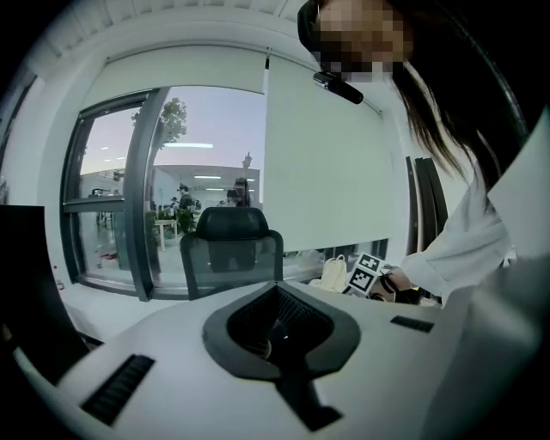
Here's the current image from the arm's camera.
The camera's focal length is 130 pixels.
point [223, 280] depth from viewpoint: 21.0 inches
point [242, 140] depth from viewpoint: 29.9 inches
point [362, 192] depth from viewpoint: 43.5 inches
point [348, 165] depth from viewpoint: 40.6 inches
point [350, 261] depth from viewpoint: 42.4 inches
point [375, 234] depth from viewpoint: 47.7 inches
